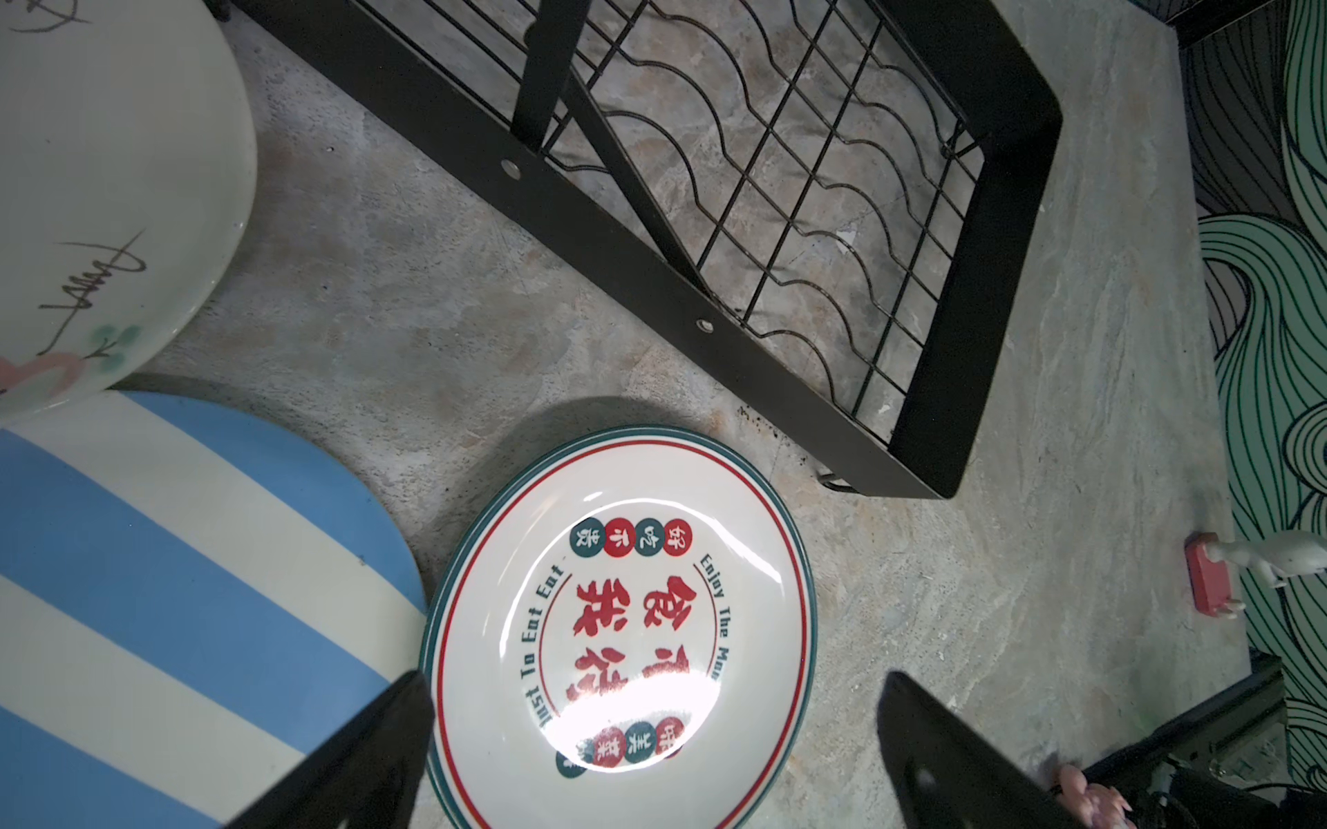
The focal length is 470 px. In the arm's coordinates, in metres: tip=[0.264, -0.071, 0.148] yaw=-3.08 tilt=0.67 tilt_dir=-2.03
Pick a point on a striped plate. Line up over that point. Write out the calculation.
Striped plate: at (164, 575)
Where the gripper would land: (543, 569)
Offset right in the image: about -0.138 m
Offset up in the image: about 0.008 m
Image right, in the arm's axes = (cos(yaw), sin(yaw)) = (cos(-3.08), sin(-3.08)) = (-0.998, -0.062)
Image up, in the arm's axes = (-sin(yaw), cos(yaw)) = (0.062, -0.998)
Move = offset right * image right + offset up * image up = -0.138 * (-0.998, -0.062) + 0.008 * (0.062, -0.998) = (0.138, 0.001) m
Goal = tip + move = (0.264, -0.071) + (0.138, 0.001) = (0.402, -0.070) m
Distance to move = sqrt(0.138^2 + 0.001^2) = 0.138 m
Lined up before moving (within 0.02 m)? 0.138 >= 0.02, so no
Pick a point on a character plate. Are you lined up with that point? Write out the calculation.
Character plate: at (625, 633)
Where the gripper would land: (543, 569)
Offset right in the image: about 0.041 m
Offset up in the image: about -0.033 m
Image right, in the arm's axes = (cos(yaw), sin(yaw)) = (cos(-3.08), sin(-3.08)) = (-0.998, -0.062)
Image up, in the arm's axes = (-sin(yaw), cos(yaw)) = (0.062, -0.998)
Move = offset right * image right + offset up * image up = 0.041 * (-0.998, -0.062) + (-0.033) * (0.062, -0.998) = (-0.043, 0.030) m
Goal = tip + move = (0.264, -0.071) + (-0.043, 0.030) = (0.221, -0.041) m
Distance to move = sqrt((-0.043)^2 + 0.030^2) = 0.052 m
Lined up (within 0.02 m)? 0.052 >= 0.02, so no
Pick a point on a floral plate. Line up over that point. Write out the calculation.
Floral plate: at (108, 178)
Where the gripper would land: (543, 569)
Offset right in the image: about -0.160 m
Offset up in the image: about 0.143 m
Image right, in the arm's axes = (cos(yaw), sin(yaw)) = (cos(-3.08), sin(-3.08)) = (-0.998, -0.062)
Image up, in the arm's axes = (-sin(yaw), cos(yaw)) = (0.062, -0.998)
Move = offset right * image right + offset up * image up = -0.160 * (-0.998, -0.062) + 0.143 * (0.062, -0.998) = (0.169, -0.133) m
Goal = tip + move = (0.264, -0.071) + (0.169, -0.133) = (0.433, -0.204) m
Distance to move = sqrt(0.169^2 + (-0.133)^2) = 0.215 m
Lined up before moving (within 0.02 m)? 0.215 >= 0.02, so no
